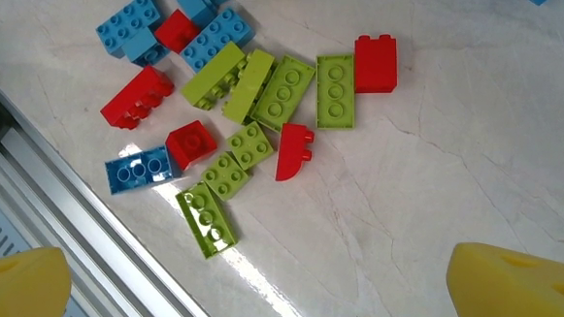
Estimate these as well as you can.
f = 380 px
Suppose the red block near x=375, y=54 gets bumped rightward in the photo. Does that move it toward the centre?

no

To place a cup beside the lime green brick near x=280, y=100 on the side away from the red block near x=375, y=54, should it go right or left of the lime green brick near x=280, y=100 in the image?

left

